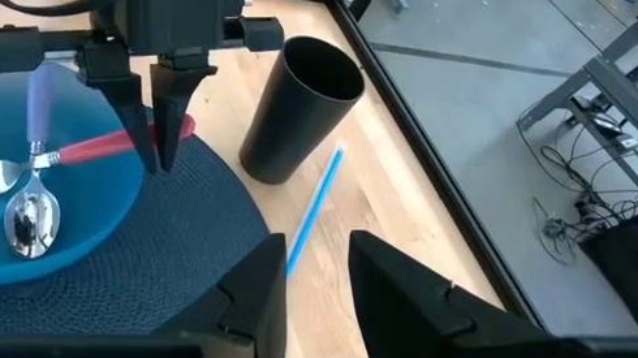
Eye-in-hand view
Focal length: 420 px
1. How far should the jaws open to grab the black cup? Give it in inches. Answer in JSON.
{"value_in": 2.5}
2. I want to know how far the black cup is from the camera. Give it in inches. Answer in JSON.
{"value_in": 12.5}
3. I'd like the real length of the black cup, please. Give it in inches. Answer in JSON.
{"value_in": 5.4}
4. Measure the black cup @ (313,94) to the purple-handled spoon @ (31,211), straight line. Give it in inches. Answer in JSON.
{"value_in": 8.4}
